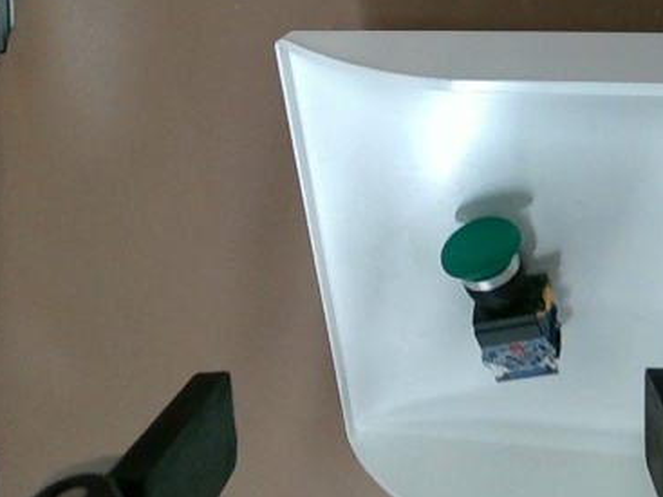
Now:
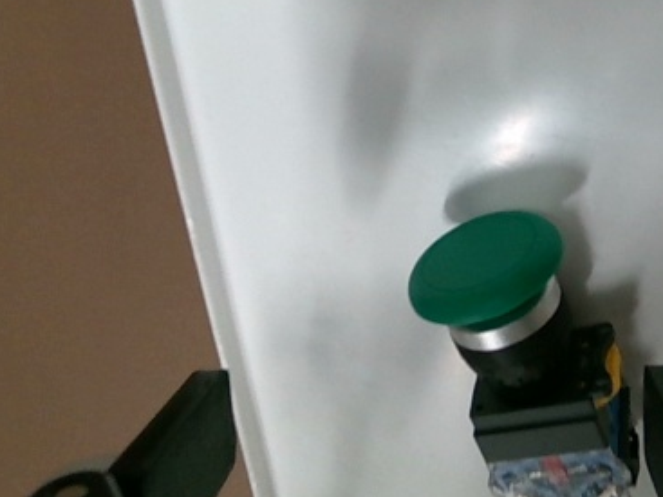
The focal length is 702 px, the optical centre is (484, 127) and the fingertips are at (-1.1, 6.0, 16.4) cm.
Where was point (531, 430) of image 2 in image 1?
[504, 330]
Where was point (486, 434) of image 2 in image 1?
[481, 333]
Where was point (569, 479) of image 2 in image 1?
[524, 354]
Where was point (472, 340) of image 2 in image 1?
[474, 285]
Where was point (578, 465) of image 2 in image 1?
[529, 346]
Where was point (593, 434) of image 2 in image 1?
[536, 330]
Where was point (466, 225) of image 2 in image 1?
[469, 225]
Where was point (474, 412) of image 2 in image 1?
[474, 322]
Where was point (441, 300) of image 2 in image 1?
[458, 267]
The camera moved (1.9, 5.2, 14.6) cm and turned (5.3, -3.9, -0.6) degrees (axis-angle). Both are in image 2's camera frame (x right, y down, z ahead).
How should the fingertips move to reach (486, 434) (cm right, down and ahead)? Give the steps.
Match in image 1: (481, 333)
Lens distortion: small
With the camera's turn undone = (481, 333) rotated by (-5.3, 3.9, 0.6) degrees = (527, 406)
Shift in x = 527 − 486 = 41 px
Pixels from centre = 527 − 484 = 43 px
Depth = (focal length × move right − pixels from centre × move ahead) ÷ shift = (702 × 1.9 − 43 × 14.6) ÷ 41 = (1333.8 − 627.8) ÷ 41 = 706 ÷ 41 = 17.2 cm
Right of the camera = (x − centre x) × depth ÷ focal length = (486 − 484) × 17.2 ÷ 702 = 0.0 cm
Down from the camera = (y − centre y) × depth ÷ focal length = (434 − 127) × 17.2 ÷ 702 = 7.5 cm
From the fingertips = (right, down, depth) − fingertips = (0.0, 7.5, 17.2) − (-1.1, 6.0, 16.4) = (1.1, 1.5, 0.8) cm
Would closing now pinch that exact spot? maybe
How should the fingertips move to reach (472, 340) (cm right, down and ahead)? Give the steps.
Match in image 1: (474, 285)
Lens distortion: small
With the camera's turn undone = (474, 285) rotated by (-5.3, 3.9, 0.6) degrees = (520, 355)
Shift in x = 520 − 472 = 48 px
Pixels from centre = 520 − 484 = 36 px
Depth = (focal length × move right − pixels from centre × move ahead) ÷ shift = (702 × 1.9 − 36 × 14.6) ÷ 48 = (1333.8 − 525.6) ÷ 48 = 808.2 ÷ 48 = 16.8 cm
Right of the camera = (x − centre x) × depth ÷ focal length = (472 − 484) × 16.8 ÷ 702 = -0.3 cm
Down from the camera = (y − centre y) × depth ÷ focal length = (340 − 127) × 16.8 ÷ 702 = 5.1 cm
From the fingertips = (right, down, depth) − fingertips = (-0.3, 5.1, 16.8) − (-1.1, 6.0, 16.4) = (0.8, -0.9, 0.4) cm
Would closing now pinch that exact spot? maybe
